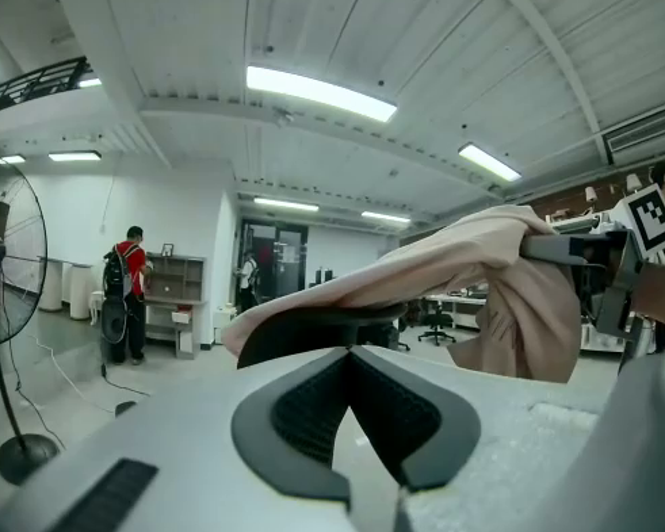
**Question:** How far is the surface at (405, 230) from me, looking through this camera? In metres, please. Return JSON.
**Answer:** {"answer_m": 4.81}

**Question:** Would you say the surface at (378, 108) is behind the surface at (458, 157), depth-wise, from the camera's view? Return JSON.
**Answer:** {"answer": false}

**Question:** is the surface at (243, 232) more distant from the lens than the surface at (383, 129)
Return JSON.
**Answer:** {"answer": true}

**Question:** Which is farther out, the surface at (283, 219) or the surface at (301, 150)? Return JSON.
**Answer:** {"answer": "surface at (283, 219)"}

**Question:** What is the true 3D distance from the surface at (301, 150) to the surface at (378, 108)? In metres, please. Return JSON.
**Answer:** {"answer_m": 1.64}

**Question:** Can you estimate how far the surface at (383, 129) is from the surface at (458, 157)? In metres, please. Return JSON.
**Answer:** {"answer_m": 1.30}

